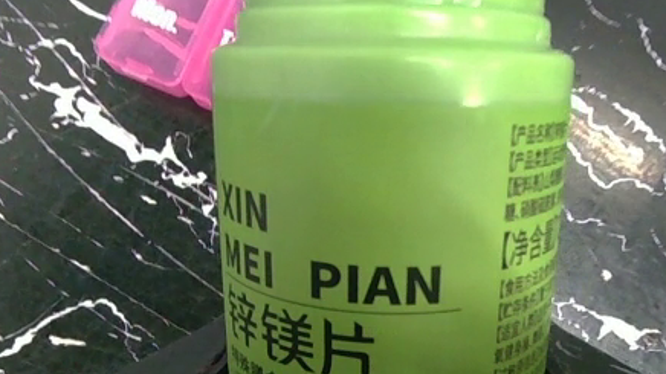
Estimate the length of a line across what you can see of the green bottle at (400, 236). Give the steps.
Real size: about 4.4 cm
Edges: (220, 236), (556, 236)
Size in the image = 556 - 220 = 336 px
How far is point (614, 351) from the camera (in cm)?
21.2
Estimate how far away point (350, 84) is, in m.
0.061
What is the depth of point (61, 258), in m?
0.192
